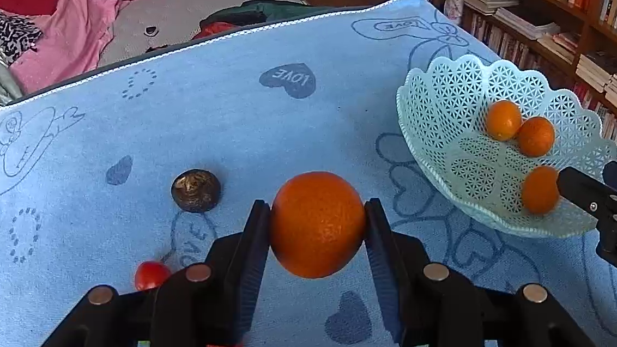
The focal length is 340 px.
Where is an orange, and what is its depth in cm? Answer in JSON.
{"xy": [318, 214], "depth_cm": 10.1}
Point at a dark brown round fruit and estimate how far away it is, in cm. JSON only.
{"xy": [197, 187], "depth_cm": 25.4}
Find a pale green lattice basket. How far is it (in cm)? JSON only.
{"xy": [442, 104], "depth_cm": 31.3}
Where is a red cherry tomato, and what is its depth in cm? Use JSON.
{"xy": [151, 273], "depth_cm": 19.6}
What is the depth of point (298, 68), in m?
0.414
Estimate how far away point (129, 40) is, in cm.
139.0
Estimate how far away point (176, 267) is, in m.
0.222
